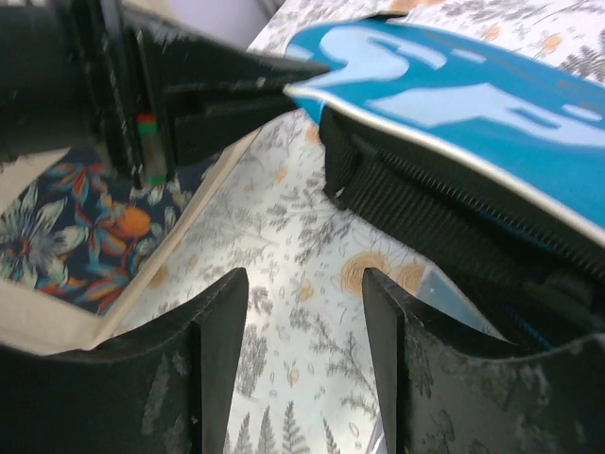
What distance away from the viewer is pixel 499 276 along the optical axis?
0.11m

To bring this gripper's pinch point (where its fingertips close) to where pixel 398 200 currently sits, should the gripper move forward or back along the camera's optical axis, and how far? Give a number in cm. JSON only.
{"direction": "back", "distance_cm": 3.0}

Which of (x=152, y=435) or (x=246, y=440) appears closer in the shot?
(x=152, y=435)

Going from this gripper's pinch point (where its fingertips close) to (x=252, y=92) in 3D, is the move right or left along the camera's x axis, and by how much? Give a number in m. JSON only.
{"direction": "left", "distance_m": 0.022}

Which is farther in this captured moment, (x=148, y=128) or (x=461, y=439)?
(x=148, y=128)

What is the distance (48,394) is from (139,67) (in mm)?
124

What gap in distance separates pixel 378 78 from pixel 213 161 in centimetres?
29.7

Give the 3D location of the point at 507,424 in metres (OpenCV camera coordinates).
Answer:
(0.027, 0.026, 0.050)

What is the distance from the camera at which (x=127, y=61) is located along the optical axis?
12.8cm

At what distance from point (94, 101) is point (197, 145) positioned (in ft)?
0.13

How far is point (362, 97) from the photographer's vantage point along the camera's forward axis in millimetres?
140

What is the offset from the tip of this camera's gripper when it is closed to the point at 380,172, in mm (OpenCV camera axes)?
(26, -38, -28)

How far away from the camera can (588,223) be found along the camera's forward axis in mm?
94

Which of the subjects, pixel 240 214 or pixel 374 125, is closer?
pixel 374 125

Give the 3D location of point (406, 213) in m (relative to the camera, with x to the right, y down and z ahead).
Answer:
(0.032, -0.006, 0.119)

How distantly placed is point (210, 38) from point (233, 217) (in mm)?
267

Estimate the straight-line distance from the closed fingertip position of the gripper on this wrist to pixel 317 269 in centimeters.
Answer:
16.6

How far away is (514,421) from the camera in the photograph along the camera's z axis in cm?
4.8

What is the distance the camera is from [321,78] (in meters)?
0.17

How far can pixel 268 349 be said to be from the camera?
0.30 metres

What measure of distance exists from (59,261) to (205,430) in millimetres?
314

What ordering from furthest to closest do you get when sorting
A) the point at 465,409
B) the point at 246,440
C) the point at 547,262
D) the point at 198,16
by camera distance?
the point at 198,16 > the point at 246,440 > the point at 547,262 > the point at 465,409

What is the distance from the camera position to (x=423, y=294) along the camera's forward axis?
26.2cm

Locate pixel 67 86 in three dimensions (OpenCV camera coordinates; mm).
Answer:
(-88, -53, 135)

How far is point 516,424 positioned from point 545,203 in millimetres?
71

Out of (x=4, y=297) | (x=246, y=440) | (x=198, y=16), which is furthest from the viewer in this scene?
(x=198, y=16)

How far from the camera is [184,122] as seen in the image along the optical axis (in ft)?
0.49
